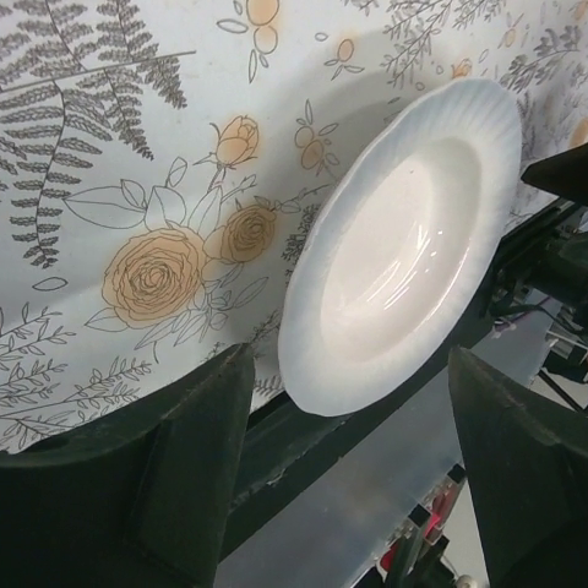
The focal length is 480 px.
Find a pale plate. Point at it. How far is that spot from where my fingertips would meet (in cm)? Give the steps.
Where the fingertips would meet: pixel (349, 356), depth ≈ 14.9 cm
Pale plate: pixel (406, 235), depth ≈ 28.4 cm
Ahead = object depth - fingertip depth = 28.4 - 14.9 = 13.5 cm
Right of the fingertips ≈ 3.2 cm
Down from the fingertips ≈ -5.5 cm
Distance = sqrt(ahead^2 + right^2 + down^2) = sqrt(13.5^2 + 3.2^2 + (-5.5)^2) = 14.9 cm
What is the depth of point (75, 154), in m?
0.134
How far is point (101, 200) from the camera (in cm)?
14.6
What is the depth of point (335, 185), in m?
0.222
